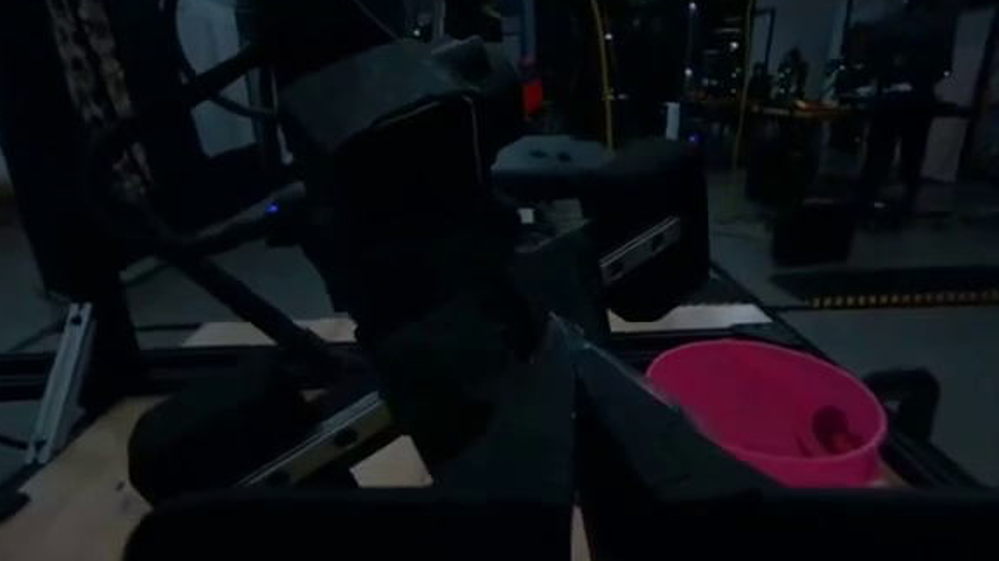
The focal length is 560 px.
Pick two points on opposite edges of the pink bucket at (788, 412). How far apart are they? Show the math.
Physical span ≈ 14.6 cm
Opposite edges: (666, 353), (879, 459)
Span in pixels = √((879 - 666)² + (459 - 353)²) = 238 px
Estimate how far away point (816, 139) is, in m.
4.076
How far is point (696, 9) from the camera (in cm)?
447.7
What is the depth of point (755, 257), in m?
3.687
